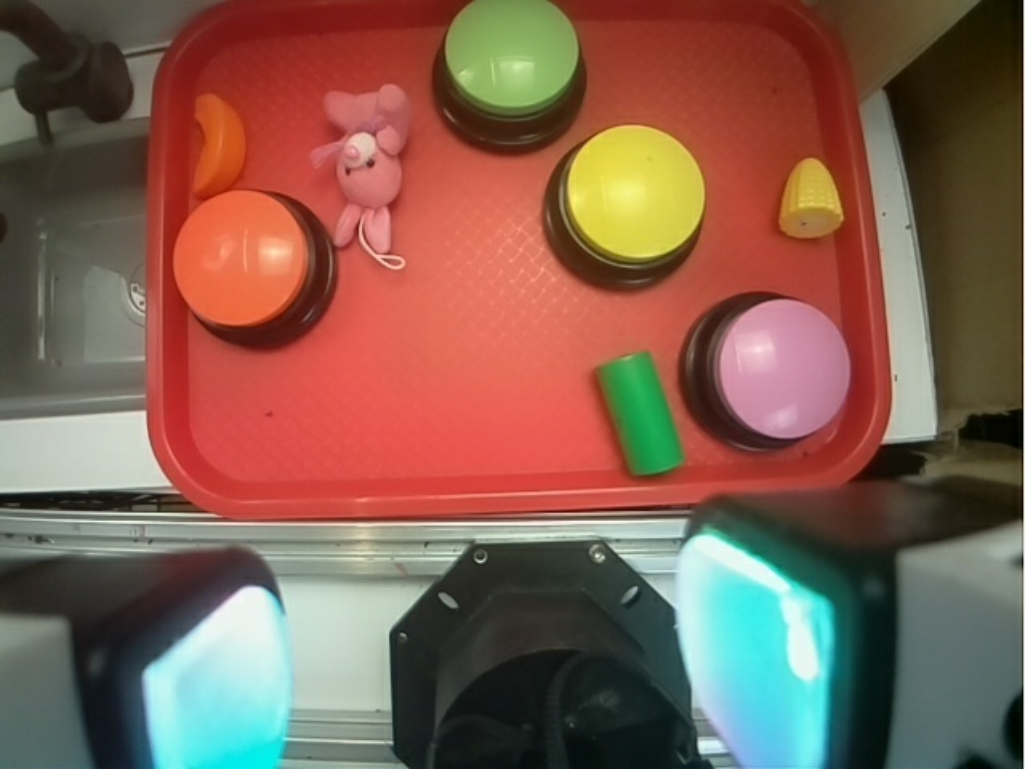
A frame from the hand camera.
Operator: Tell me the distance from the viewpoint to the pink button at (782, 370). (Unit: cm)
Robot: 27.0 cm
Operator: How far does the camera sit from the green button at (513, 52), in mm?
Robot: 265 mm
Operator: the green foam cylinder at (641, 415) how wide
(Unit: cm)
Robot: 3.0 cm
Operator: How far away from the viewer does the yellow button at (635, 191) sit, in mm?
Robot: 260 mm
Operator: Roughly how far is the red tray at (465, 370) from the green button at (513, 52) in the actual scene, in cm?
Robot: 16.8 cm
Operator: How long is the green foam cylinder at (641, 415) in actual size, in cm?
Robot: 6.5 cm
